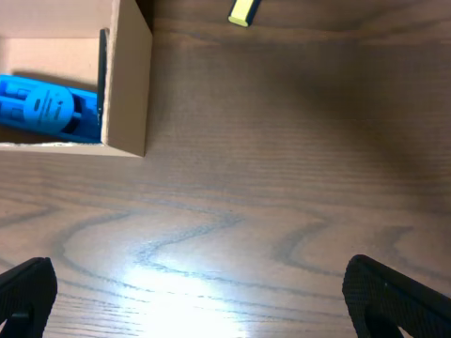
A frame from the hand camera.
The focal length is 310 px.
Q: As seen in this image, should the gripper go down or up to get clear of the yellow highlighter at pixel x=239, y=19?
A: Down.
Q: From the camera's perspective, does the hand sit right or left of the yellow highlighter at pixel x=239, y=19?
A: Left.
